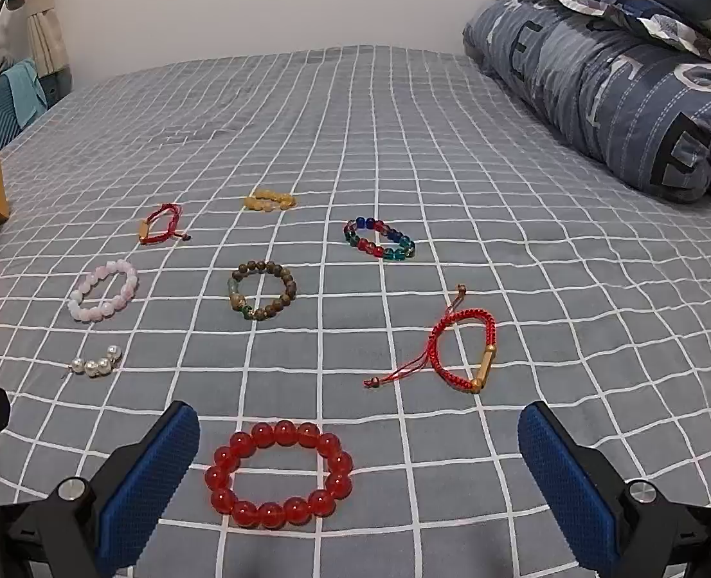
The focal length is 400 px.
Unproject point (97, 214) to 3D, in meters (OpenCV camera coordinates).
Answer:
(-0.341, -0.100, 0.437)

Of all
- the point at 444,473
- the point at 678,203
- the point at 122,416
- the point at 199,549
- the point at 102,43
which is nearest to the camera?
the point at 199,549

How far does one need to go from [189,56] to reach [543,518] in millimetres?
1431

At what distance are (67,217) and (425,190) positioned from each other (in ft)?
1.58

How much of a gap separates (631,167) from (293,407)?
0.60 m

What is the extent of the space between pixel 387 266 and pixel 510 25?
0.83 meters

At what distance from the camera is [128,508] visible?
0.06m

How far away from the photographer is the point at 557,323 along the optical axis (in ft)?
0.94

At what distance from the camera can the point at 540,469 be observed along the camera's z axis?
9.1 centimetres

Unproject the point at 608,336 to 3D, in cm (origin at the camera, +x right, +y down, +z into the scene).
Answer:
(20.3, 3.7, 27.0)

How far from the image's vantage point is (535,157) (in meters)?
0.58

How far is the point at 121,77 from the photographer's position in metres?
1.04

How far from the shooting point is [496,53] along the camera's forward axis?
841 millimetres

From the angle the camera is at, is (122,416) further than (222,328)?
No

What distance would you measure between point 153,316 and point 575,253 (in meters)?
0.39

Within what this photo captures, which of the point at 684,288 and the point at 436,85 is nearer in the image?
the point at 684,288

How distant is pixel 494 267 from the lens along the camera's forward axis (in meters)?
0.34

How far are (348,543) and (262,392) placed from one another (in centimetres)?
11.0

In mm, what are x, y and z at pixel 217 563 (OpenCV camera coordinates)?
(-69, 135, 153)

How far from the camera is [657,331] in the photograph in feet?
0.87

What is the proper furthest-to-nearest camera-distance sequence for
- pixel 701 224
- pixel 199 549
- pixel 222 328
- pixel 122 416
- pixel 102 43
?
pixel 102 43, pixel 701 224, pixel 222 328, pixel 122 416, pixel 199 549

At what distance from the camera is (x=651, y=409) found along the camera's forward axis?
21.2cm

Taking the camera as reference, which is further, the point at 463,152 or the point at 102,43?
the point at 102,43
